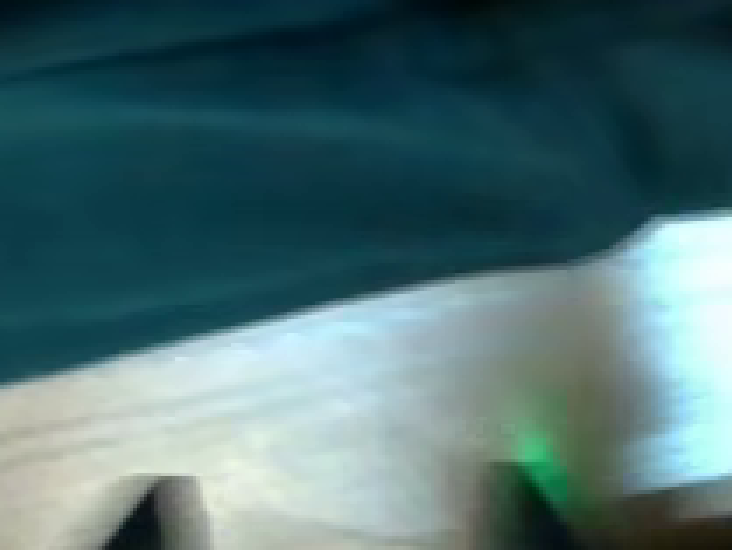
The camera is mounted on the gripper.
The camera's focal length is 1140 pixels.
Could you work out the distance between point <513, 260> and point <75, 260>?
A) 0.011 m
B) 0.043 m
C) 0.022 m
D) 0.085 m
D
Estimate the depth separation of point <75, 394> relative to point <75, 260>.
A) 0.040 m
B) 0.062 m
B
Which one is closer up, point <201, 176> or point <309, 355>?
A) point <309, 355>
B) point <201, 176>
B
How far are point <75, 394> and point <201, 176> from each other?
A) 0.099 m
B) 0.056 m
C) 0.018 m
D) 0.031 m
A
How far does the camera sit from point <232, 229>?
A) 0.212 m
B) 0.074 m
C) 0.125 m
A
Taking 0.4 m as the threshold, is point <26, 141> beyond it from the camera?
A) Yes
B) No
B
